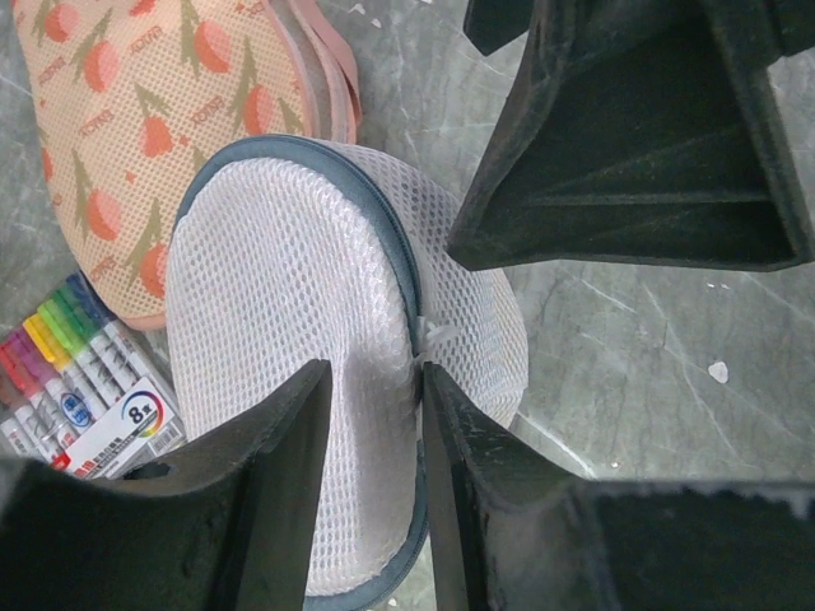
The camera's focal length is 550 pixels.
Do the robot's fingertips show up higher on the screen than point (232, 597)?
yes
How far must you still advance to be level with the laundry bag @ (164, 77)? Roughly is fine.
21 centimetres
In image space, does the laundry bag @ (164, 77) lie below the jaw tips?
no
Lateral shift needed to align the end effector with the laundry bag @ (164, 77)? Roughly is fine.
13 centimetres left
